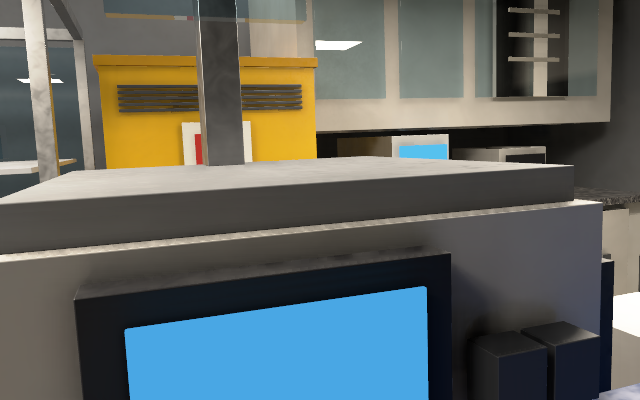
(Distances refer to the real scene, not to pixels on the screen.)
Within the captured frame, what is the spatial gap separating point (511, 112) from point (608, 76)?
96.6 cm

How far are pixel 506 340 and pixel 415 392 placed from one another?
146 millimetres

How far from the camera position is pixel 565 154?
4.972 m

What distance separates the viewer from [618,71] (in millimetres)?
4362

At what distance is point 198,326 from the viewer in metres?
0.474

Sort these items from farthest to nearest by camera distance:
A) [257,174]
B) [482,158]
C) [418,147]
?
[482,158], [418,147], [257,174]

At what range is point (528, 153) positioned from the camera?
13.567 feet

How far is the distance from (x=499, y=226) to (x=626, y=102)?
14.476 ft

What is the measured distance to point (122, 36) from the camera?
4.372m

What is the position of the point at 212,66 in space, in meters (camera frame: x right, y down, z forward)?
(-0.227, -0.282, 1.099)

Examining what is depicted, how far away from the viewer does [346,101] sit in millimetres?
3434

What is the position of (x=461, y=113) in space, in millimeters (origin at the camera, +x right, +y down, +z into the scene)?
(1013, -619, 3727)

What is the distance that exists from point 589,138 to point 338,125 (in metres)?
2.630

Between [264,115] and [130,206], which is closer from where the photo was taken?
[130,206]

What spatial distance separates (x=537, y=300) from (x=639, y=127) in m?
4.280

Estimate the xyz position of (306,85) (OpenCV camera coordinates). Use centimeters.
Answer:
(-7.6, -64.2, 292.2)

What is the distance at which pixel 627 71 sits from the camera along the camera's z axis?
428.2cm

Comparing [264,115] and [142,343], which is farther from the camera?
[264,115]

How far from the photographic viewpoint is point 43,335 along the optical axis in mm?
492

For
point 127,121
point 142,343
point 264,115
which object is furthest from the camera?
point 264,115

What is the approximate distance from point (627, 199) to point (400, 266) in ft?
12.757

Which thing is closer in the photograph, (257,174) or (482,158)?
(257,174)

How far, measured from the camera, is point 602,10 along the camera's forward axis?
4.049 meters
